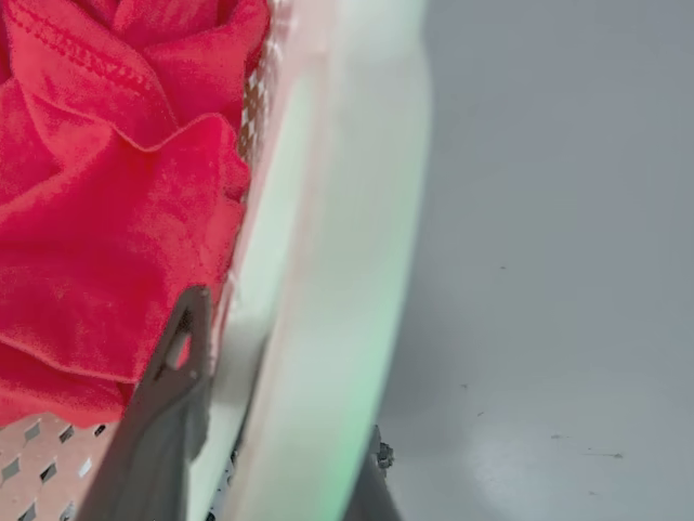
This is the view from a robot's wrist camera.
the surface at 473,502 observed depth	574 millimetres
viewer distance to the surface at 618,170	444 millimetres
closer to camera (the surface at 476,361 vs the surface at 475,30)	the surface at 475,30
